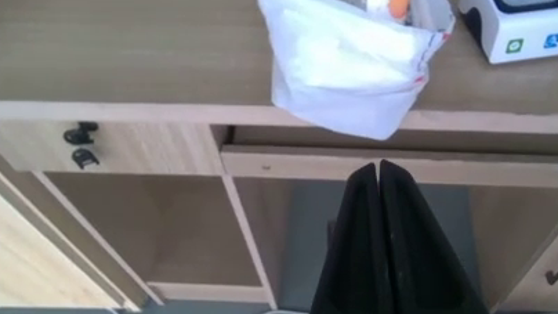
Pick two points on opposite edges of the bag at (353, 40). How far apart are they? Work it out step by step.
Real span ≈ 16.1 cm
Edges: (271, 40), (444, 40)
Span in pixels = 444 − 271 = 173 px
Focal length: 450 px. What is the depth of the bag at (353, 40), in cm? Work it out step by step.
Depth = focal length × real span ÷ span in pixels = 450 × 16.1 ÷ 173 = 41.9 cm
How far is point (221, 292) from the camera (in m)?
1.04
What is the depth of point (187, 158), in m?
0.59
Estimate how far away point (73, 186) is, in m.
0.73
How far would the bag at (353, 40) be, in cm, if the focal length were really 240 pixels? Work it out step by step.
Depth = focal length × real span ÷ span in pixels = 240 × 16.1 ÷ 173 = 22.3 cm
